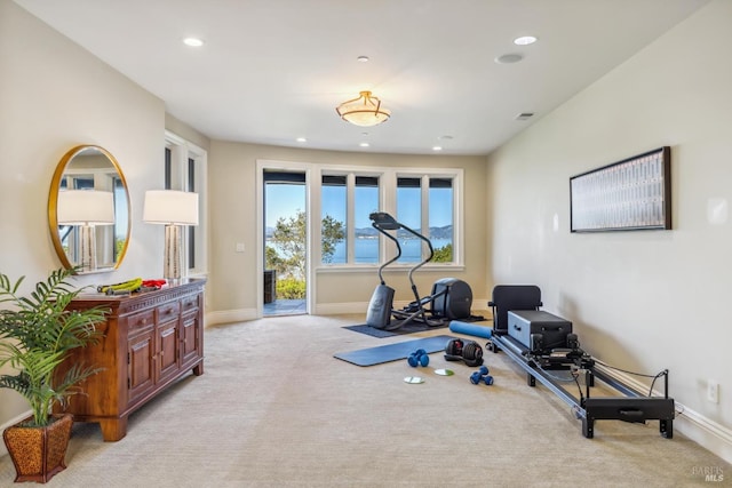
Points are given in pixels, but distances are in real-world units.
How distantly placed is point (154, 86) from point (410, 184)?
15.3ft

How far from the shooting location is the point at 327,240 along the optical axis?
7.44 meters

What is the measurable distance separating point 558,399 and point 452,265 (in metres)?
4.40

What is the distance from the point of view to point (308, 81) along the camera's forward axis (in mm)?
4086

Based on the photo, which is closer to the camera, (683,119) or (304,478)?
(304,478)

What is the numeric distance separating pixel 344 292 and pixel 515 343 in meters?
3.71

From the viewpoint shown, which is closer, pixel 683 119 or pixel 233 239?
pixel 683 119

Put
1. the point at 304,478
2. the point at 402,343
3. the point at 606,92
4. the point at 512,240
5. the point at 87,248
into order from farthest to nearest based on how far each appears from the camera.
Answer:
the point at 512,240, the point at 402,343, the point at 606,92, the point at 87,248, the point at 304,478

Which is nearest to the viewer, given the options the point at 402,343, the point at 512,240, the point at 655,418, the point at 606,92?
the point at 655,418

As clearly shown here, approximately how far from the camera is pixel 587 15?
2848 mm

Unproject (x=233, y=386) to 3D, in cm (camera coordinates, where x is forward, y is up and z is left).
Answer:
(376, -127, 117)

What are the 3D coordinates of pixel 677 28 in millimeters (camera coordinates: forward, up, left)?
(2955, 1509, -2176)

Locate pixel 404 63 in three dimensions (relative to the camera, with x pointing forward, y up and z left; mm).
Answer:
(3668, 1566, -332)

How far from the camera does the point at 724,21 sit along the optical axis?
257 centimetres

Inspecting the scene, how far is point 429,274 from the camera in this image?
25.3ft

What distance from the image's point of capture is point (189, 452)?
8.54ft

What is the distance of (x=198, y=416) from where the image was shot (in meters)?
3.13

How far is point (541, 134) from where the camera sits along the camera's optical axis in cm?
532

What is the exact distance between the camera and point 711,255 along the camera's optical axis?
105 inches

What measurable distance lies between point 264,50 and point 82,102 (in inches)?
58.8

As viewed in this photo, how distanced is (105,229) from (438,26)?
3093mm

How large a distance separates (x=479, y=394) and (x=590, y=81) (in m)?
3.09
